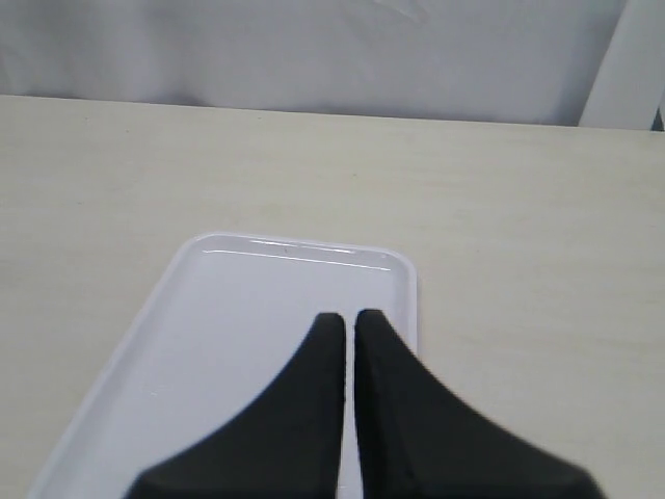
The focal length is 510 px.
which nearer pixel [343, 188] or the tray at [302, 248] = the tray at [302, 248]
which nearer pixel [64, 322] or pixel [79, 220] = pixel [64, 322]
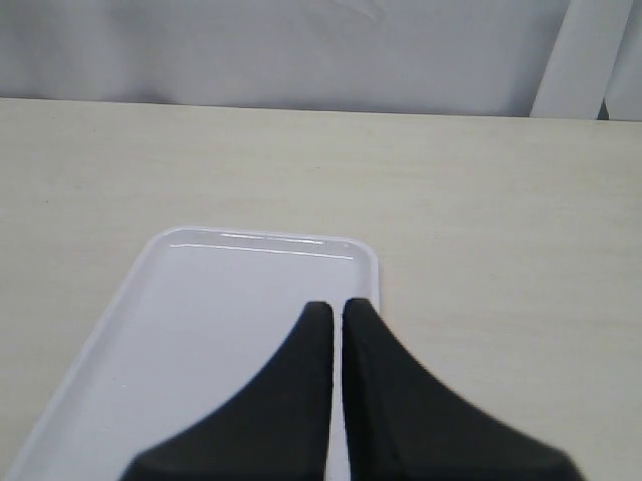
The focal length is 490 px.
which nearer the tray at [202, 302] or pixel [216, 179] = the tray at [202, 302]
which nearer pixel [404, 174] or pixel [404, 17] = pixel [404, 174]
